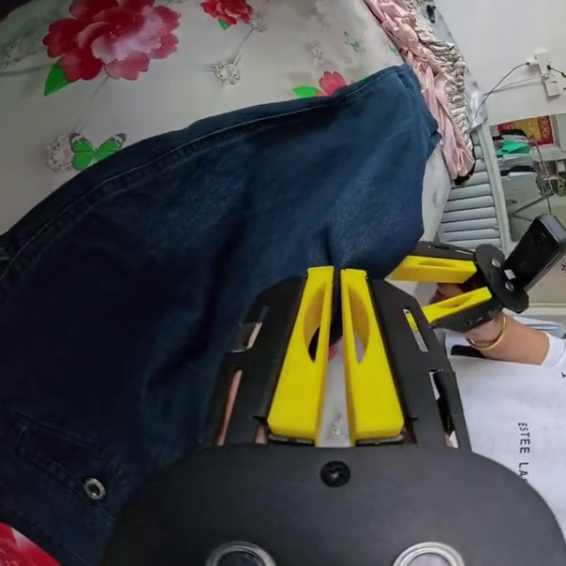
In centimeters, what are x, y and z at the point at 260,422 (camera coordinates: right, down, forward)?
(-0.7, 3.7, 6.7)

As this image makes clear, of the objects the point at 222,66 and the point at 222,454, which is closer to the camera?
the point at 222,454

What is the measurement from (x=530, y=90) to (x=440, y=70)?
156.0 cm

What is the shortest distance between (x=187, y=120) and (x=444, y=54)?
980 millimetres

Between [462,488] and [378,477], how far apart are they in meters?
0.019

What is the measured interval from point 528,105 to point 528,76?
0.258 meters

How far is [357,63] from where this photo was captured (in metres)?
0.395

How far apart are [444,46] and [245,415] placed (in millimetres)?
1158

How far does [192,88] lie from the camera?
219mm

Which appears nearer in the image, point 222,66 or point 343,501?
point 343,501

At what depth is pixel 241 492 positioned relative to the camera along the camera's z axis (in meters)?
0.047

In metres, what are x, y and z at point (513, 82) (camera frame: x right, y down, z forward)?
(1.631, -1.522, 1.088)

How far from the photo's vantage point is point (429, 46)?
1.867ft

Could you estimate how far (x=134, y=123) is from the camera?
0.624 ft

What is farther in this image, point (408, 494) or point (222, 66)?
point (222, 66)

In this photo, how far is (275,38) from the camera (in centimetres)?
27.7

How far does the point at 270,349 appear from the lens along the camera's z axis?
8.4 centimetres

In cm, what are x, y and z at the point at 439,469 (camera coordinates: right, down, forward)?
(3.1, 4.1, 4.2)

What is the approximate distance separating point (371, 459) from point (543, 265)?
0.275 meters

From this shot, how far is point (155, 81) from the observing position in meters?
0.196

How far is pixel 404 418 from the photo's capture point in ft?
0.201
